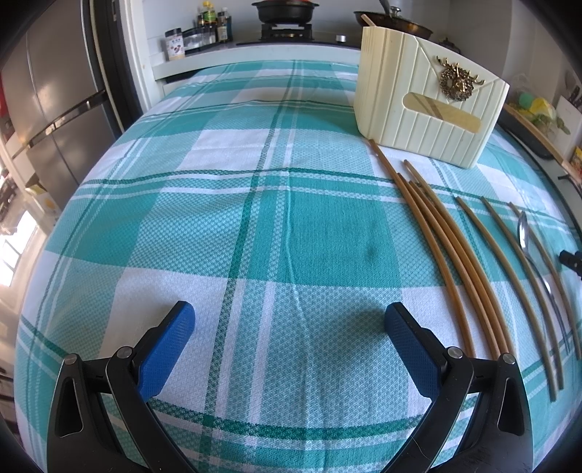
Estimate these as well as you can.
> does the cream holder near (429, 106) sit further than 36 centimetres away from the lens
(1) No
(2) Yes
(1)
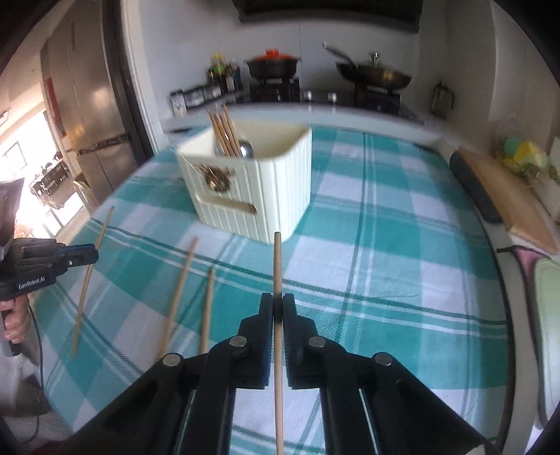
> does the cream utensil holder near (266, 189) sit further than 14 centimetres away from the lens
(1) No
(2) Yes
(2)
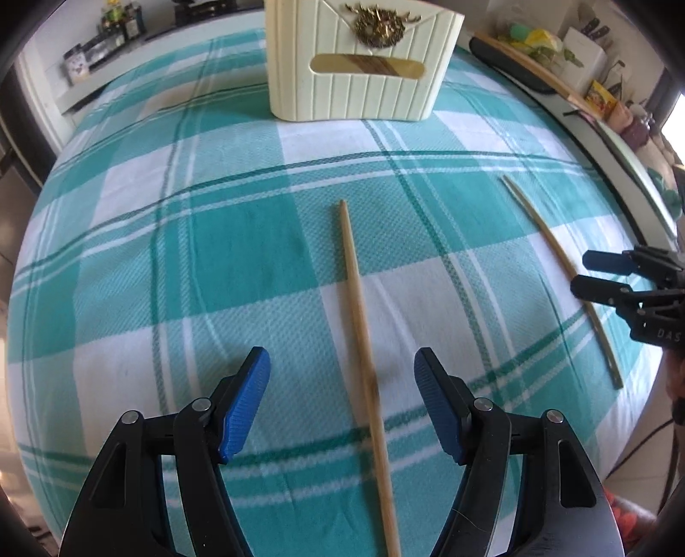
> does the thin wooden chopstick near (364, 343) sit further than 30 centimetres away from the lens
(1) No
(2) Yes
(1)
